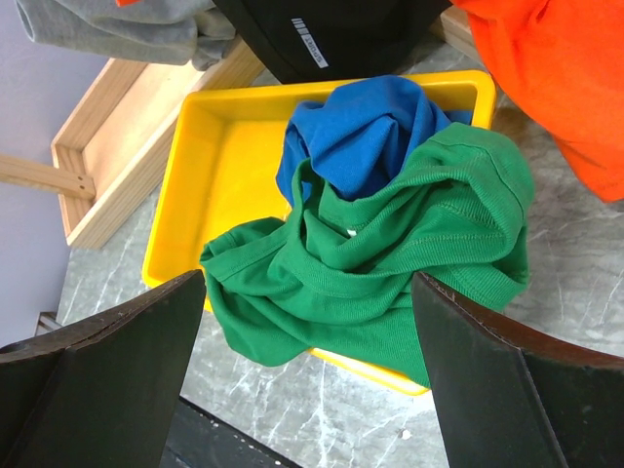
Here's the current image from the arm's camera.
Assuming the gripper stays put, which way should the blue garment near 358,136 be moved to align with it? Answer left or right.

left

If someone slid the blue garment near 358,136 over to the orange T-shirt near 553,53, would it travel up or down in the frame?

up

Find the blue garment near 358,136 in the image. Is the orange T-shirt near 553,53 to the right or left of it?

right

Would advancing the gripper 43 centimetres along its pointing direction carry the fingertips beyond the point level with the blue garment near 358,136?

yes

